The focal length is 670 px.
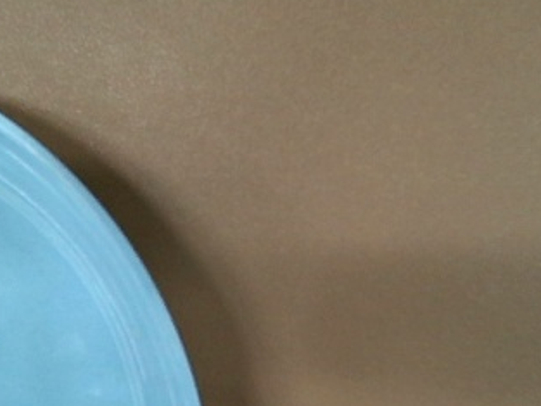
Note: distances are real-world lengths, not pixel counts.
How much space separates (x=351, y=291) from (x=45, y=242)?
0.07 meters

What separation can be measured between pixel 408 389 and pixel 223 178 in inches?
2.56

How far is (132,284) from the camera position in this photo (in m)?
0.14

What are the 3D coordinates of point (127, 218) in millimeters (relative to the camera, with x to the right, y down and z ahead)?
(-35, 4, 159)

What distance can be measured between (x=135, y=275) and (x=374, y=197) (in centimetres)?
5.7

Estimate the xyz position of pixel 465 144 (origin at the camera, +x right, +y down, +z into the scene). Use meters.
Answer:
(0.043, -0.013, 0.154)

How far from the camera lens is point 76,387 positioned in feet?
0.50

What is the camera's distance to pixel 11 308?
0.15 meters

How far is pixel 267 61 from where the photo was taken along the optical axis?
156mm

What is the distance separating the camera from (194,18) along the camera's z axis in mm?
156

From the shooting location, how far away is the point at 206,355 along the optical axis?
0.520 ft

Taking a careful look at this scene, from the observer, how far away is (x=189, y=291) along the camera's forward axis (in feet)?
0.52

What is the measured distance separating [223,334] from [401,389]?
0.04 meters

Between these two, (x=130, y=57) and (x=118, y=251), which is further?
(x=130, y=57)

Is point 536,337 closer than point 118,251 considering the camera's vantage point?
No

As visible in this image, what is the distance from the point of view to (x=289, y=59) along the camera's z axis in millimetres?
155

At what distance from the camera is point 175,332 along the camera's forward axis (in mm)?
132

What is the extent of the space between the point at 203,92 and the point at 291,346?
0.206ft

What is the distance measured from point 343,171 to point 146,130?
1.85 inches

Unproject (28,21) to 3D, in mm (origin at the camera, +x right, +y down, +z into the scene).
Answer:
(-58, -44, 158)
